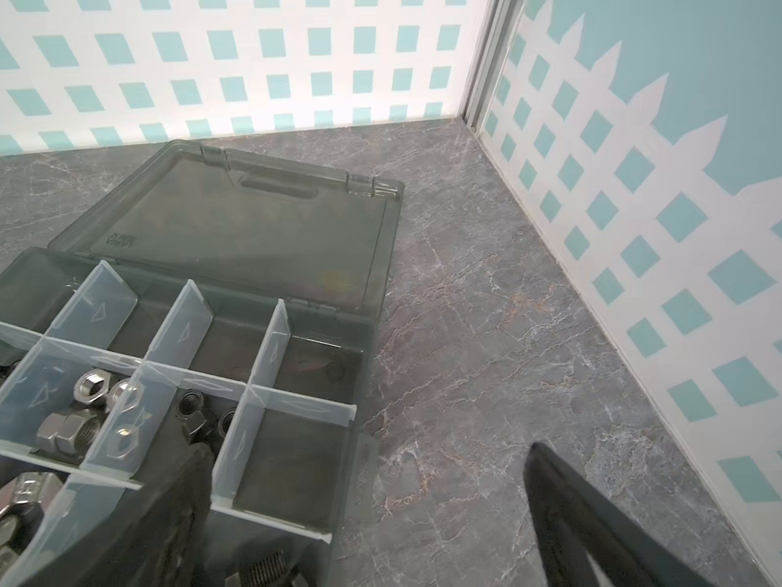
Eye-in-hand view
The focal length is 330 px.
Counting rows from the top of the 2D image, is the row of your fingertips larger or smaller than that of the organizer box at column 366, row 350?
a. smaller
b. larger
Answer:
b.
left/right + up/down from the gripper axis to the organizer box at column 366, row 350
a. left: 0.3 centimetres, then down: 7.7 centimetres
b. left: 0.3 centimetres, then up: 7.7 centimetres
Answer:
a.
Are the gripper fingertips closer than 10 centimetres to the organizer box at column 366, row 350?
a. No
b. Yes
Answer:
a.
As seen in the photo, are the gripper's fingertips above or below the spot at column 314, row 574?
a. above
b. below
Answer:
a.
